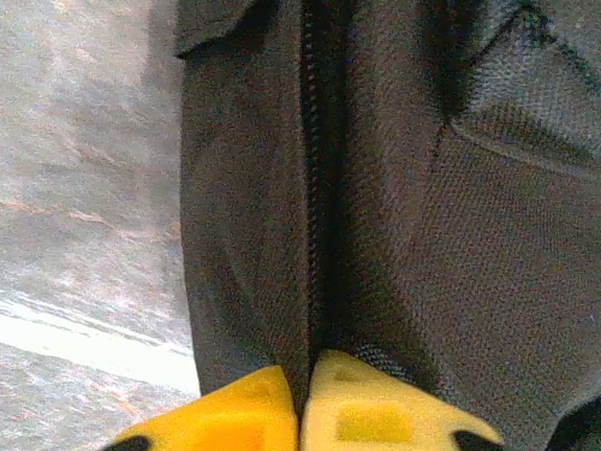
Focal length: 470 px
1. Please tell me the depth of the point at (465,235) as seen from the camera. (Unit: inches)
4.4 in
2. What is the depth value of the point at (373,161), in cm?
8.5 cm
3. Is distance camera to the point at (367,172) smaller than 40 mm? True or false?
false
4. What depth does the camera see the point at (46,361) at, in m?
0.211 m
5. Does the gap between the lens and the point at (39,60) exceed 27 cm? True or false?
false
